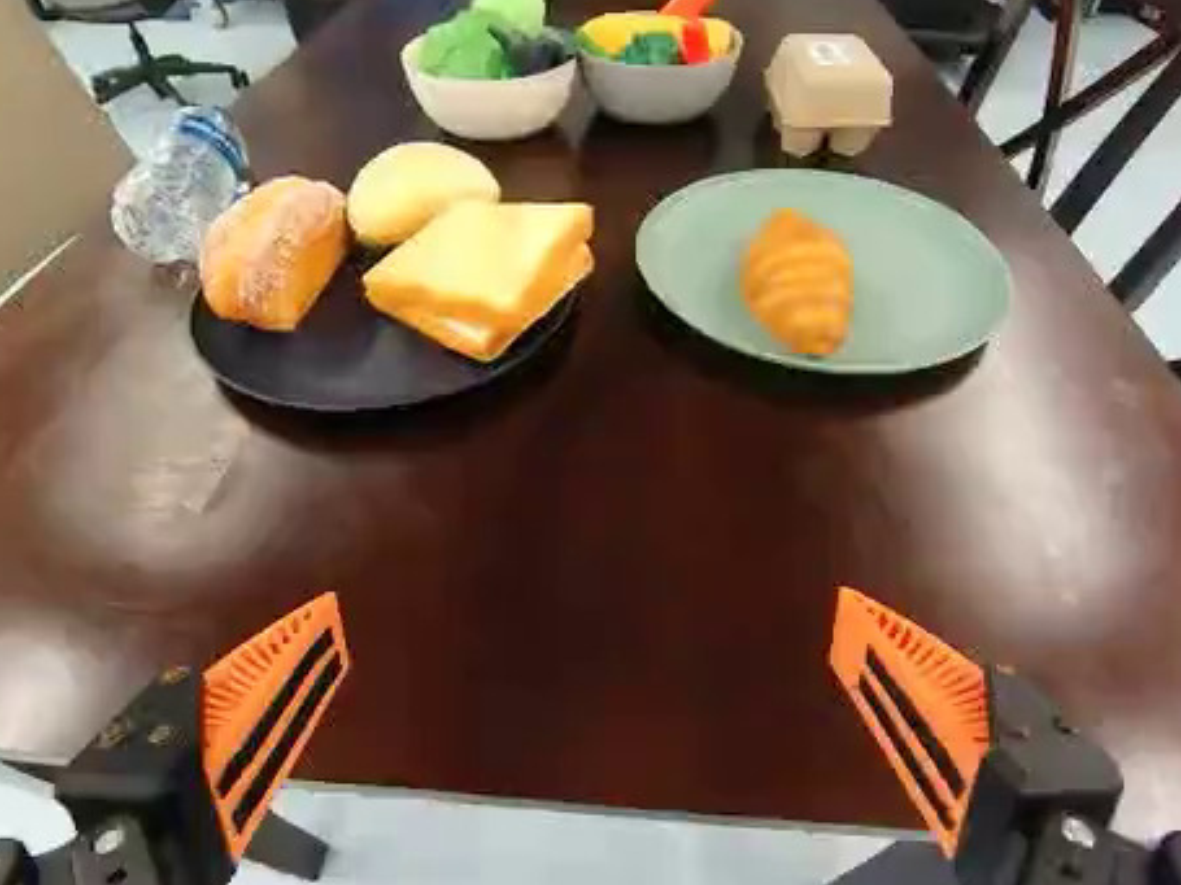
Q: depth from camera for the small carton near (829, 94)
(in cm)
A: The distance from the camera to the small carton near (829, 94) is 53.3 centimeters.
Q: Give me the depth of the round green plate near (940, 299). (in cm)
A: Looking through the camera, the round green plate near (940, 299) is about 41.7 centimeters away.
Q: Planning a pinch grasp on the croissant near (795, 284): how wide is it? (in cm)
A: The croissant near (795, 284) has a width of 6.8 centimeters.
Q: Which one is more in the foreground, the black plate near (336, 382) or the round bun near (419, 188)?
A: Between the black plate near (336, 382) and the round bun near (419, 188), the lens is nearest to the black plate.
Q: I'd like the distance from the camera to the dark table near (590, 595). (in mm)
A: From the lens, the dark table near (590, 595) is about 282 millimeters away.
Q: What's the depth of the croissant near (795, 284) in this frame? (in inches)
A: The distance from the camera to the croissant near (795, 284) is 15.0 inches.
